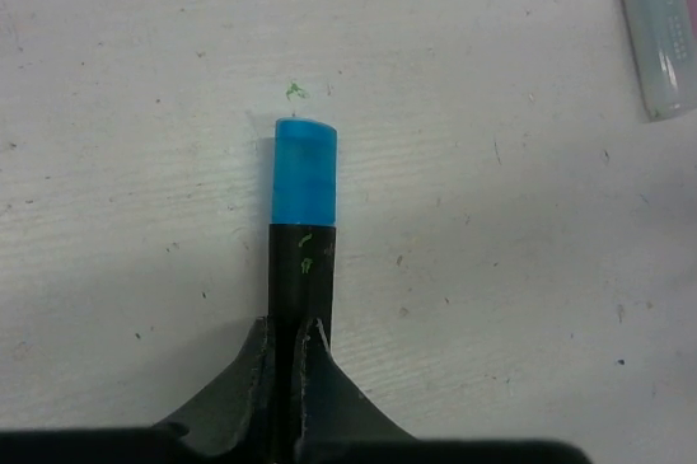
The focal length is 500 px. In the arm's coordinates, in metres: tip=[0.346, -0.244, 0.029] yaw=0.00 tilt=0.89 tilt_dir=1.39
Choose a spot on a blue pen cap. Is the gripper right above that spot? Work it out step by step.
Blue pen cap: at (303, 168)
Where the gripper would land: (287, 321)
Offset right in the picture ≈ 0.002 m
Offset up in the picture ≈ 0.049 m
Picture right, in the arm's axes = (cos(yaw), sin(yaw)) = (cos(0.00), sin(0.00)) = (1.000, 0.000)
Picture up, in the arm's axes = (-sin(yaw), cos(yaw)) = (0.000, 1.000)
Move = offset right × picture right + offset up × picture up = 0.002 × (1.000, 0.000) + 0.049 × (0.000, 1.000) = (0.002, 0.049) m
New position = tip + move = (0.346, -0.244) + (0.002, 0.049) = (0.348, -0.195) m
Length of the move = √(0.002² + 0.049²) = 0.049 m
Lined up (within 0.02 m)? 0.049 ≥ 0.02, so no
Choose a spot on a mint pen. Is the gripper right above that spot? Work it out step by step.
Mint pen: at (662, 27)
Where the gripper would land: (287, 321)
Offset right in the picture ≈ 0.149 m
Offset up in the picture ≈ 0.114 m
Picture right, in the arm's axes = (cos(yaw), sin(yaw)) = (cos(0.00), sin(0.00)) = (1.000, 0.000)
Picture up, in the arm's axes = (-sin(yaw), cos(yaw)) = (0.000, 1.000)
Move = offset right × picture right + offset up × picture up = 0.149 × (1.000, 0.000) + 0.114 × (0.000, 1.000) = (0.149, 0.114) m
New position = tip + move = (0.346, -0.244) + (0.149, 0.114) = (0.495, -0.130) m
Length of the move = √(0.149² + 0.114²) = 0.188 m
Lined up (within 0.02 m)? 0.188 ≥ 0.02, so no
